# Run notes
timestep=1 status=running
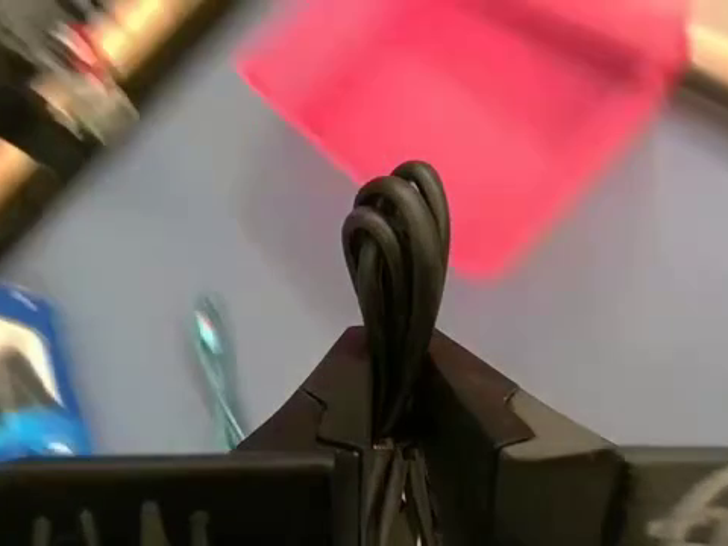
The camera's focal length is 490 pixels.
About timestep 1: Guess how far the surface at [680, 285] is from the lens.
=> Somewhere near 28.3 cm.
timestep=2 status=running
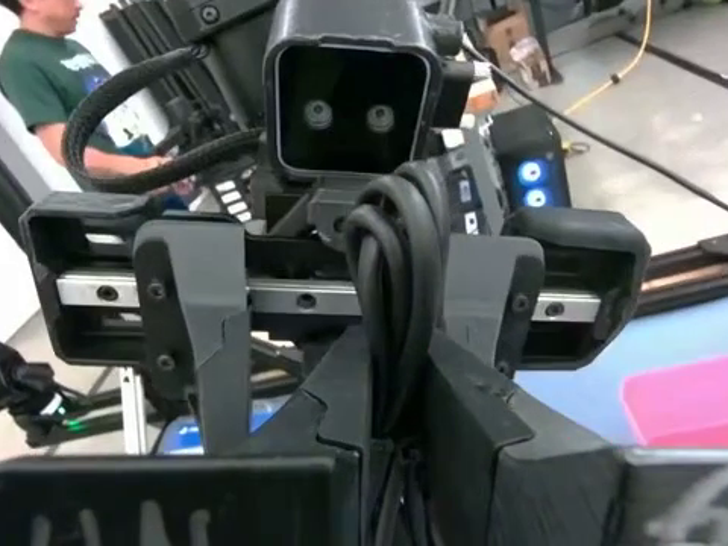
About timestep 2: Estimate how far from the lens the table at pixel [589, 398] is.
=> Roughly 47.2 cm.
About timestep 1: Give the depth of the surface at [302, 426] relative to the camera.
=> Roughly 6.3 cm.
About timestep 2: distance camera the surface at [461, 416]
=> Maybe 7.3 cm.
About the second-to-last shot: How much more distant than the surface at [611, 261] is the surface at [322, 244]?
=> It's 8.6 cm deeper.
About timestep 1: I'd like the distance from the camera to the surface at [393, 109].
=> It's 40.1 cm away.
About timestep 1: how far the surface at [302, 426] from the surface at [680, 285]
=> approx 28.9 cm
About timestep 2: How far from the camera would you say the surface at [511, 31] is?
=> Roughly 397.4 cm.
